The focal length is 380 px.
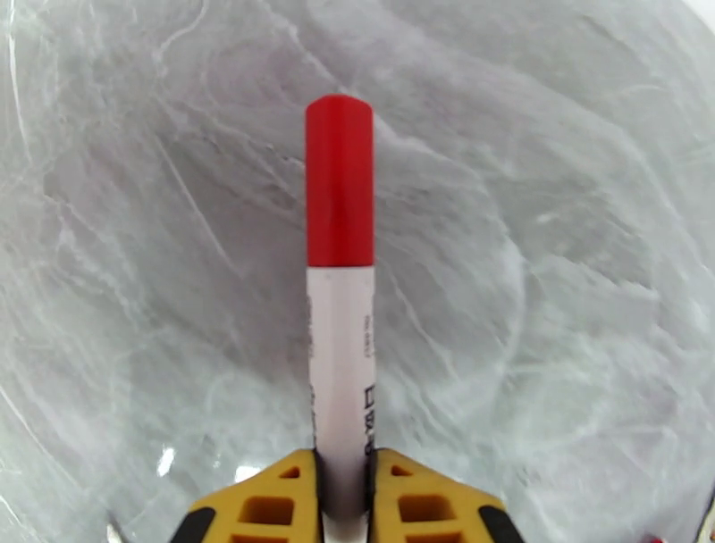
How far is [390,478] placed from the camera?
0.243 ft

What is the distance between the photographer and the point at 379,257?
134 millimetres

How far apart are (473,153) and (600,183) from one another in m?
0.069

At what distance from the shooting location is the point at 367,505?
0.266 feet

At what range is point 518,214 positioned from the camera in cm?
13.8

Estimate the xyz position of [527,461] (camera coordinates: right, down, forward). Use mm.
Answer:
(82, 83, 142)

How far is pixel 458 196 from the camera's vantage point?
0.445 feet

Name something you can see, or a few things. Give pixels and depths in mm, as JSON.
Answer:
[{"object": "marker pen", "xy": [340, 358], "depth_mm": 73}]

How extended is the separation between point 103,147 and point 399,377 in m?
0.155

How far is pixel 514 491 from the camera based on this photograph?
0.142 metres

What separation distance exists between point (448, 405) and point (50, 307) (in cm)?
17.7

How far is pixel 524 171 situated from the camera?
13.7cm

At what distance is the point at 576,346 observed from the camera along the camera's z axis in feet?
0.465

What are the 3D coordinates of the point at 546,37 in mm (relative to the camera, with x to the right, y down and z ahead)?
(101, -125, 137)

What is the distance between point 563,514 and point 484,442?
8.5 centimetres
